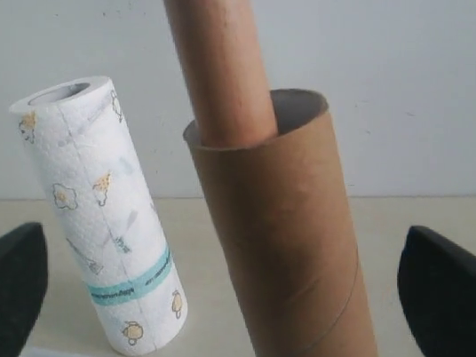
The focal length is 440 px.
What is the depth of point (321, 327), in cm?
15.0
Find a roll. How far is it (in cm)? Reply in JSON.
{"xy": [72, 127], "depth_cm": 33.3}
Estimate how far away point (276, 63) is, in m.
0.51
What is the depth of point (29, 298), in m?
0.11
